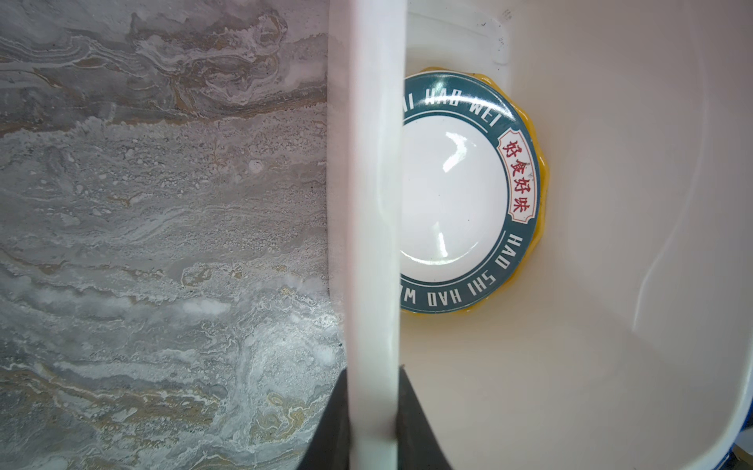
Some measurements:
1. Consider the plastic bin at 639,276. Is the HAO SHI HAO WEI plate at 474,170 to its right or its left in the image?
left
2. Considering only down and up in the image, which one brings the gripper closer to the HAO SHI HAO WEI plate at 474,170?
up
